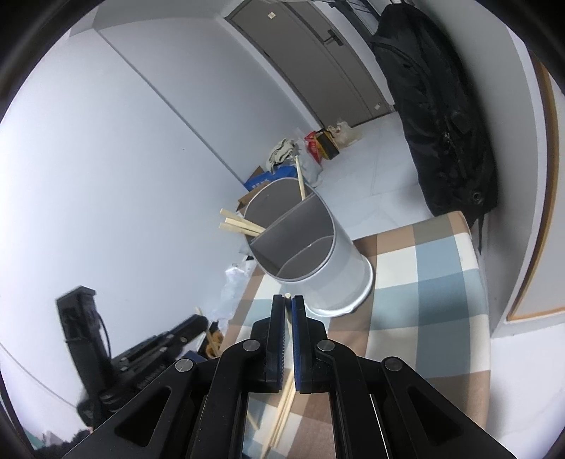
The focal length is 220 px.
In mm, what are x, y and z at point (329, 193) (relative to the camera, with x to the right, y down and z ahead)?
(284, -354, 1433)

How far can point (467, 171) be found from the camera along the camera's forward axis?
0.243 metres

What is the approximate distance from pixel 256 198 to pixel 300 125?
87.30 inches

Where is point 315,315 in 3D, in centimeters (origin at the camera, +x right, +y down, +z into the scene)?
(4.2, 10.5, 31.3)

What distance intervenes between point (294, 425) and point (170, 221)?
3.639 ft

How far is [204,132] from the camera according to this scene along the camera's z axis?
4.109ft

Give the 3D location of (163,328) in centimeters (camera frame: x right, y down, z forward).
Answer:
(-62.9, 42.3, 91.6)

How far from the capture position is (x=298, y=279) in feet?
0.774

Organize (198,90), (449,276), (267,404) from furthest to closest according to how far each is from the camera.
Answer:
(198,90)
(267,404)
(449,276)

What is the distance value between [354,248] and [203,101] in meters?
1.614

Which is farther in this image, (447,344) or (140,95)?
(140,95)

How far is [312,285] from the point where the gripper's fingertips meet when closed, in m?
0.118

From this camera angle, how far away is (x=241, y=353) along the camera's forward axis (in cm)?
7.8

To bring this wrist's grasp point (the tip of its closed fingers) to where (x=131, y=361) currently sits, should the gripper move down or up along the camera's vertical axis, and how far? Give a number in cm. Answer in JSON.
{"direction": "down", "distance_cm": 8.5}

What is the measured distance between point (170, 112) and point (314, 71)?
160.6 centimetres

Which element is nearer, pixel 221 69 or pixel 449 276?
pixel 449 276

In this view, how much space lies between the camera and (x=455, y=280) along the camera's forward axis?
8.03 inches

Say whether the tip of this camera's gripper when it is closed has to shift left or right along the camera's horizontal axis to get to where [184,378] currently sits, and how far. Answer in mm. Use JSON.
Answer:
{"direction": "left", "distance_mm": 37}

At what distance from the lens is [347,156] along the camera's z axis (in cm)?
166.3

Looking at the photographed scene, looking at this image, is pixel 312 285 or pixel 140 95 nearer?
pixel 312 285

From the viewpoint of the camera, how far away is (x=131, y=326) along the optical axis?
2.619 ft

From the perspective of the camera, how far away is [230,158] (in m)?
1.390

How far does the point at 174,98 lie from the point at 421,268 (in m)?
1.634

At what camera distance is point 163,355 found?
0.144 metres

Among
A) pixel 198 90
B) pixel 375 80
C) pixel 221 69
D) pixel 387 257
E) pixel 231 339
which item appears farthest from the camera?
pixel 375 80

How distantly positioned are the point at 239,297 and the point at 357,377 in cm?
100.3

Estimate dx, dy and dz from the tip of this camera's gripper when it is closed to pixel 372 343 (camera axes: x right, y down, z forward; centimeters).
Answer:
(10.1, 8.1, 10.1)
